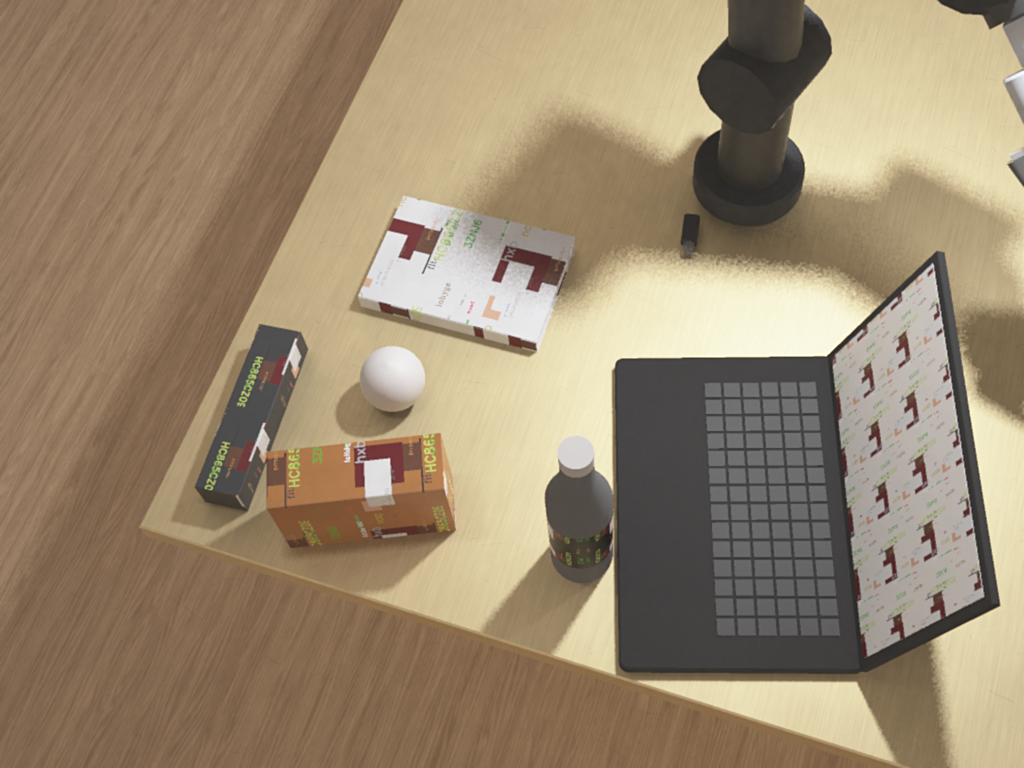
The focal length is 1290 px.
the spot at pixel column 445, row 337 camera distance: 4.5 ft
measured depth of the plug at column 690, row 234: 4.6 ft
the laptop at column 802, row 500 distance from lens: 4.1 ft
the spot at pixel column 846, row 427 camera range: 4.1 ft
